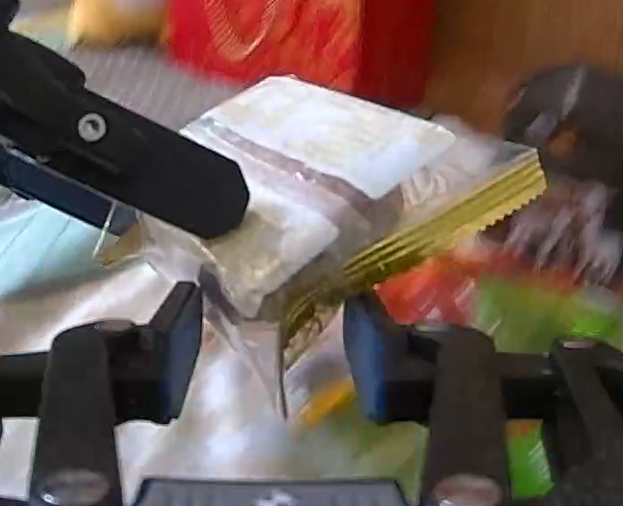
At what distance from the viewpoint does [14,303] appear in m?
0.27

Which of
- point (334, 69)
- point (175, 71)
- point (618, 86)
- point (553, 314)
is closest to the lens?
point (553, 314)

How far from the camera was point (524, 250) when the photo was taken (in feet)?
1.10

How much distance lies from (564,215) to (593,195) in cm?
1.9

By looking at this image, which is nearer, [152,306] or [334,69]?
[152,306]

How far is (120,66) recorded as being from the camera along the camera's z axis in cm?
54.2

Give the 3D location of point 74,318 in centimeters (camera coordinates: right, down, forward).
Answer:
(-10.1, 3.0, 27.4)

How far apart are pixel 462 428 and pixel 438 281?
0.23 m

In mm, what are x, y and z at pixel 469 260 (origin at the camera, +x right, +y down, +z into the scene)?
(76, 5, 317)

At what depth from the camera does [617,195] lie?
0.29 meters

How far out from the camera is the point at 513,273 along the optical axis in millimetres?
302

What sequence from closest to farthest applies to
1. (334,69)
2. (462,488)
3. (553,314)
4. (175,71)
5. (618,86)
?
(462,488) → (553,314) → (618,86) → (334,69) → (175,71)

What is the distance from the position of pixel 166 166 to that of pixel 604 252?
244 mm

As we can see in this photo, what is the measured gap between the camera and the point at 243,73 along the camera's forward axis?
51.6cm

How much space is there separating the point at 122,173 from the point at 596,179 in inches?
9.42

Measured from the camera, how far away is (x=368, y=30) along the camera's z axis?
442mm

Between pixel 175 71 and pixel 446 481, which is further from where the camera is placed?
pixel 175 71

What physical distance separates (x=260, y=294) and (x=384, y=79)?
377 mm

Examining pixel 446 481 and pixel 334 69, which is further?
pixel 334 69

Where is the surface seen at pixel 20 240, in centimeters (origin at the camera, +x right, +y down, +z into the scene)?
(-14.2, -0.3, 30.7)

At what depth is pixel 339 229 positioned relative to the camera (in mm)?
138

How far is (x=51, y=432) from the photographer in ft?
0.23

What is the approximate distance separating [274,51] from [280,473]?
355 millimetres
